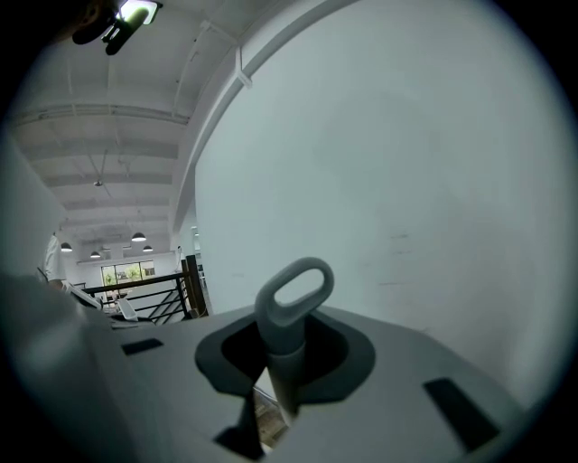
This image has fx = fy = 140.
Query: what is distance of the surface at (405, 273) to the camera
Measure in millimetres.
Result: 200
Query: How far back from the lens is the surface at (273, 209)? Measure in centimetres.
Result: 41.2
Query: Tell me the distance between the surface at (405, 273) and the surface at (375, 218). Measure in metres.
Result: 0.119
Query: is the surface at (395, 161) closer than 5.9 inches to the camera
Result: no
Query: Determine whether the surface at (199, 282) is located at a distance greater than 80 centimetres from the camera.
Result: yes
